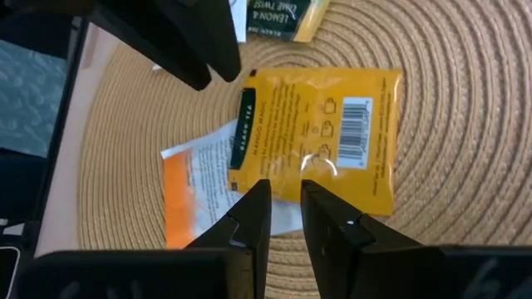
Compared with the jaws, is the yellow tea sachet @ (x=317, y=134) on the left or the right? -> My answer: right.
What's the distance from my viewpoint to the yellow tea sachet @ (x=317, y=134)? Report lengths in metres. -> I'd estimate 0.123 metres.
